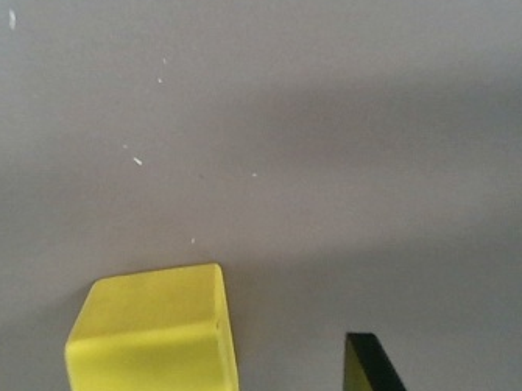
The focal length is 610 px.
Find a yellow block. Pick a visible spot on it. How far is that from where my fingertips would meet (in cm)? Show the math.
Where the fingertips would meet: pixel (173, 348), depth ≈ 16.4 cm
Yellow block: pixel (151, 363), depth ≈ 18.2 cm
Ahead = object depth - fingertip depth = 18.2 - 16.4 = 1.8 cm
Right of the fingertips ≈ -0.8 cm
Down from the fingertips ≈ 1.1 cm
Distance = √(ahead² + right² + down²) = √(1.8² + (-0.8)² + 1.1²) = 2.3 cm
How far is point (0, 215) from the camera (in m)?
0.227
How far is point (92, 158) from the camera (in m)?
0.222
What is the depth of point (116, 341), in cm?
18.3
